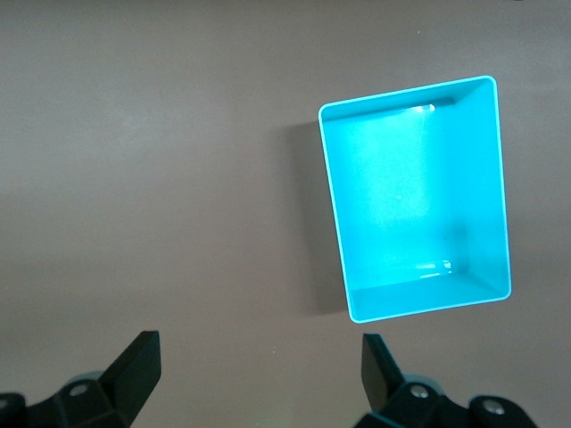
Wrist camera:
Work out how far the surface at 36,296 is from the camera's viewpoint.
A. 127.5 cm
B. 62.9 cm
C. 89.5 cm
B.
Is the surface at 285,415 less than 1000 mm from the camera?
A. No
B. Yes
B.
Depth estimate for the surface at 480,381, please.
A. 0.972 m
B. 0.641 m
B.
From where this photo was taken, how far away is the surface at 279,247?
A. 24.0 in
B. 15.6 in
A.
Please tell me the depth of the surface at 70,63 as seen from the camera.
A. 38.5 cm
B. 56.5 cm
B.
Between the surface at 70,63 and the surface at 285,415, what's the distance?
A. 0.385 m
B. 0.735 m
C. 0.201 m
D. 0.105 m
B.
